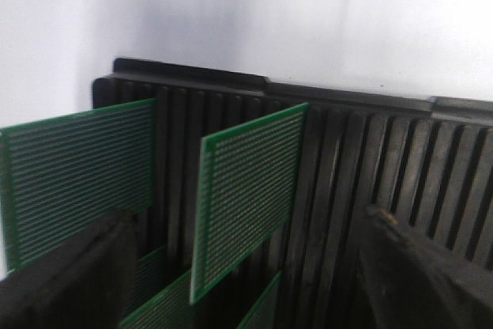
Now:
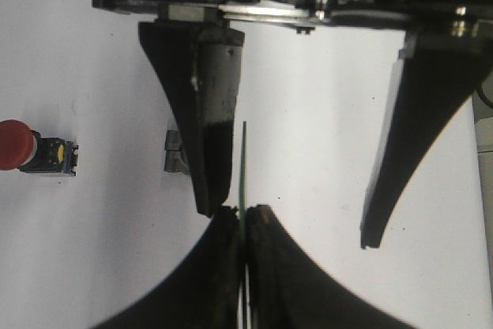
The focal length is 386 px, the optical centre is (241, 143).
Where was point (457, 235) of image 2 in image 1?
out of view
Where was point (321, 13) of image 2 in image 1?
moved
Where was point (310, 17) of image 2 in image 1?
moved
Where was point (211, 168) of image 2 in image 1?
moved
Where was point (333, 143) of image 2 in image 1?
out of view
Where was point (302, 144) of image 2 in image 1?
out of view
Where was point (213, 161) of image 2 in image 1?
moved
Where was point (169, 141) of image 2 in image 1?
out of view
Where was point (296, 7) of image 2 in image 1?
moved
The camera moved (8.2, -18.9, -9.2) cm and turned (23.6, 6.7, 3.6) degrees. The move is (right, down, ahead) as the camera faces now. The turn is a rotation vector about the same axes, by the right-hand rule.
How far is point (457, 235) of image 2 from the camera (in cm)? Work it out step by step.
Match in image 1: out of view, so can't triangulate
Estimated depth ≈ 31.3 cm
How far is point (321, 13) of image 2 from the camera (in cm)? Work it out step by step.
Match in image 1: it moved, so can't triangulate
Estimated depth ≈ 12.7 cm
